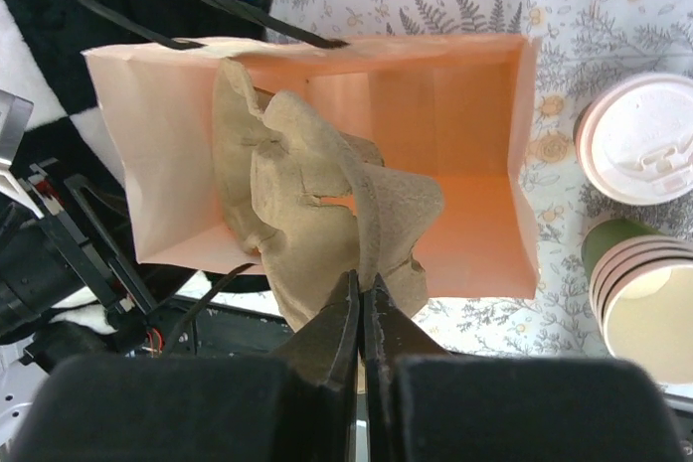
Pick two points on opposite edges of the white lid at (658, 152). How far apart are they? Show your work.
Physical size ~ 8.7 cm
Edges: (623, 81), (680, 196)
Apparent size = sqrt((680 - 623)**2 + (196 - 81)**2) = 128 px
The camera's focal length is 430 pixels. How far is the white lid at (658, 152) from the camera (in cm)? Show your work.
Depth = focal length * physical size / apparent size = 430 * 8.7 / 128 = 29.2 cm
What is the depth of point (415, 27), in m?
0.41
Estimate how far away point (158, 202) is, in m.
0.24
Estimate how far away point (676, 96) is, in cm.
27.6
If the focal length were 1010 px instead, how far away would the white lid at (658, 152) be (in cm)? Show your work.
Depth = focal length * physical size / apparent size = 1010 * 8.7 / 128 = 68.6 cm
